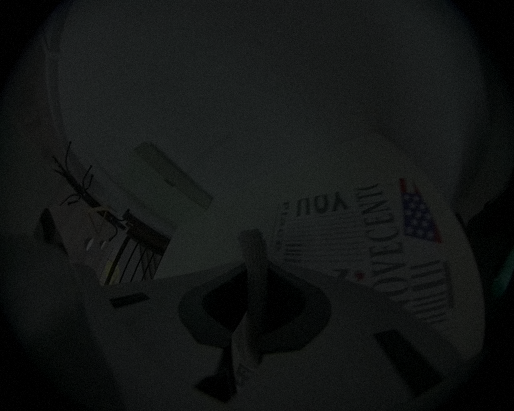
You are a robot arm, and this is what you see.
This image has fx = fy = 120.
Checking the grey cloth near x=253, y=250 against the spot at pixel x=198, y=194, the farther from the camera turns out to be the spot at pixel x=198, y=194.
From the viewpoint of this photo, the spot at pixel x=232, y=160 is 31.0cm away.
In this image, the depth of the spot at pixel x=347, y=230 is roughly 9.7cm.
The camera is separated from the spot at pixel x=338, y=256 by 8.8cm.
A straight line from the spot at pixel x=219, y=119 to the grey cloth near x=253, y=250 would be 27.9cm long.
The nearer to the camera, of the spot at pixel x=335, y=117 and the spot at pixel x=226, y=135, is the spot at pixel x=335, y=117.
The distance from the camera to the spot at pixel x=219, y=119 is 23.5cm.
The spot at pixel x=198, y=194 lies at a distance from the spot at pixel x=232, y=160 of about 19.4cm.
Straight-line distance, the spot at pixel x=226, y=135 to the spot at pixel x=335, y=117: 23.8cm.
